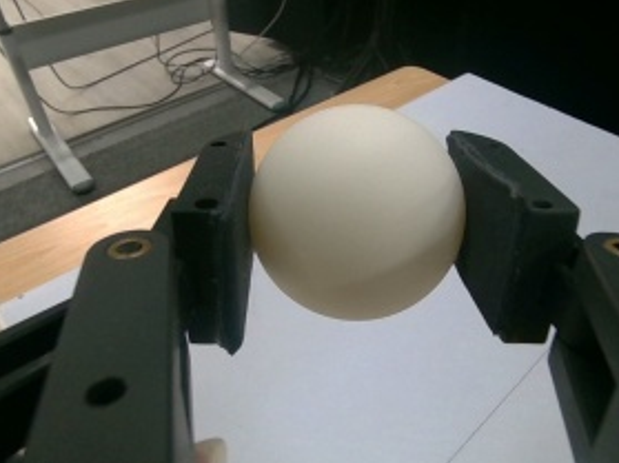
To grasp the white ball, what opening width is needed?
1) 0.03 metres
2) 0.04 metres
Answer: 2
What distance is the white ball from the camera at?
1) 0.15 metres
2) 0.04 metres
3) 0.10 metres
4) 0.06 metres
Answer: 3
